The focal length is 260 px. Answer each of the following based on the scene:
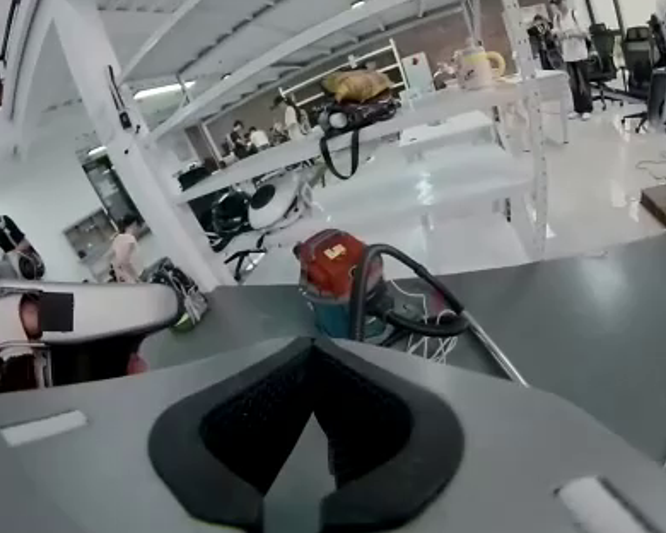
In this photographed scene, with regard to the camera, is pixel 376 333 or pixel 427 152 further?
pixel 427 152

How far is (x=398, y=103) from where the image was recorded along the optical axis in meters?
0.893

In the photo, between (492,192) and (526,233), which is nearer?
(492,192)

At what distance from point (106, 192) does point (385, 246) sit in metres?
5.180

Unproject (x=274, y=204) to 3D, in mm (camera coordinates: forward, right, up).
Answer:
(1345, -321, 333)

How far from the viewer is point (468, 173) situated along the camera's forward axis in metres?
1.076

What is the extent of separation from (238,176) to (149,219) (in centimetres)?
85.6

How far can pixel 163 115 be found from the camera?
3451 mm

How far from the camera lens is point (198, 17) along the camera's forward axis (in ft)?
2.562

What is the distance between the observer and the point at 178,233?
1.578m

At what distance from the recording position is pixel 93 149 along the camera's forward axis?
323.8cm

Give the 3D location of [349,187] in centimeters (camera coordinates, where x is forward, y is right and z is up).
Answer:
(153.2, 10.5, 48.4)

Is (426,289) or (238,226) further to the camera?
(238,226)

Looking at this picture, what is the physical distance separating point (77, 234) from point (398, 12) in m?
5.249

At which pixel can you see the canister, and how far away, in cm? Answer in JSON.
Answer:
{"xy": [340, 265], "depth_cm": 83.6}

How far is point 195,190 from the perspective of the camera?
137.5 centimetres

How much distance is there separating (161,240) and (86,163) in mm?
3851

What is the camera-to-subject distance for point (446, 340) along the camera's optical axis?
0.915 metres
